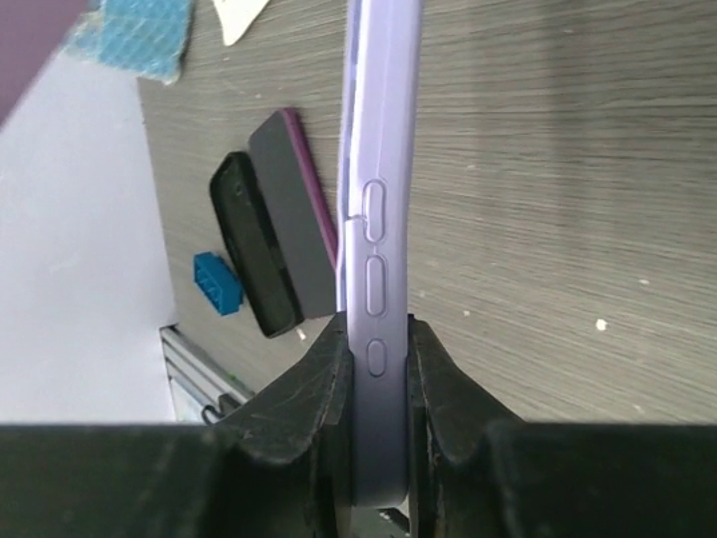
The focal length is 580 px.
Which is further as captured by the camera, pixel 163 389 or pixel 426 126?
pixel 163 389

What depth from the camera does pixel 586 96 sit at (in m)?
0.22

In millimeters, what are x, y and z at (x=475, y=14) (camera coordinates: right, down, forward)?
(53, -115, 255)

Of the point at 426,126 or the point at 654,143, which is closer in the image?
the point at 654,143

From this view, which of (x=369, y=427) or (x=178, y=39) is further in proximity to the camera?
(x=178, y=39)

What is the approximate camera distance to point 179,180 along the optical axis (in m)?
0.62

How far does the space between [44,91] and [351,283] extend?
0.69 meters

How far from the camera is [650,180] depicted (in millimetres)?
207

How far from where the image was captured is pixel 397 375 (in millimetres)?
112

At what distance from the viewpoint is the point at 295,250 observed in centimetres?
43.2

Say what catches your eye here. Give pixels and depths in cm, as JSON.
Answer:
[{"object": "empty lavender phone case", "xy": [379, 207], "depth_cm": 11.1}]

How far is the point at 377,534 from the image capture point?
0.45m

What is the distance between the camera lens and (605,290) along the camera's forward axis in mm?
235

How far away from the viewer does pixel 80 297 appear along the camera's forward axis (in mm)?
750

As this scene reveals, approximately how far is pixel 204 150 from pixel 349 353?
47.2cm

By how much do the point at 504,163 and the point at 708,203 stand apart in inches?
3.62

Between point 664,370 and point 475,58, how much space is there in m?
0.16

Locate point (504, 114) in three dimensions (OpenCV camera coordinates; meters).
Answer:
(0.066, -0.070, 0.255)
